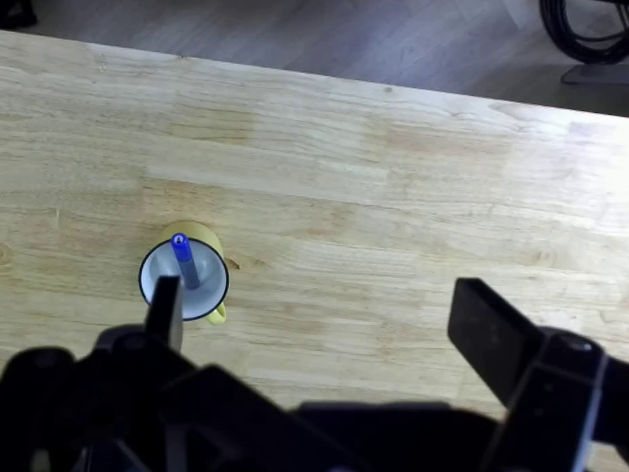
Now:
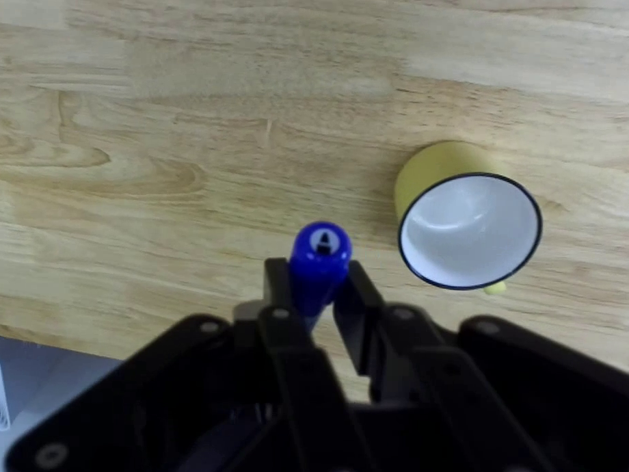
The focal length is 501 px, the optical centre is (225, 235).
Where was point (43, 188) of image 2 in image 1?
out of view
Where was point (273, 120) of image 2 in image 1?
[60, 209]
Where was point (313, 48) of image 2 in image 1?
[83, 159]
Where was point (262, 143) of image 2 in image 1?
[54, 226]
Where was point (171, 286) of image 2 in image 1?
out of view
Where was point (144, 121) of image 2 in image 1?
out of view
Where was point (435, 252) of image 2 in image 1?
hidden
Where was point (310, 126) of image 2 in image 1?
[88, 212]
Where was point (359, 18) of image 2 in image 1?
[111, 140]
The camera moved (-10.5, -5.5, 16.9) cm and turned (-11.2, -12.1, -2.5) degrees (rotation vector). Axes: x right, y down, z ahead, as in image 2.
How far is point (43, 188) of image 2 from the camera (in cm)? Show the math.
Same point in image 1: out of view, so can't triangulate
Depth by eye ≈ 51.2 cm
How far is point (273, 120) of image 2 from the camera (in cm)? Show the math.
Same point in image 1: (60, 209)
Lens distortion: small
Without the rotation = (60, 209) rotated by (11.2, 12.1, 2.5) degrees = (172, 107)
Shift in x = 172 - 273 = -101 px
Pixels from centre = 172 - 225 = -53 px
Depth = (focal length * move right - pixels from centre * move ahead) / shift = (501 * (-10.5) - (-53) * 16.9) / (-101) = (-5260.5 - (-895.7)) / (-101) = -4364.8 / (-101) = 43.2 cm
